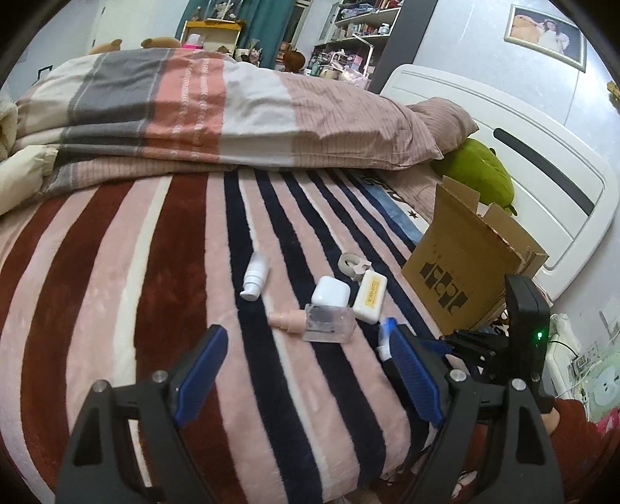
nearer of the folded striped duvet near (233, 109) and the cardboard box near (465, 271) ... The cardboard box.
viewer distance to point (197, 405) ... 7.2 cm.
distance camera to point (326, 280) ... 29.7 cm.
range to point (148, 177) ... 36.5 cm.
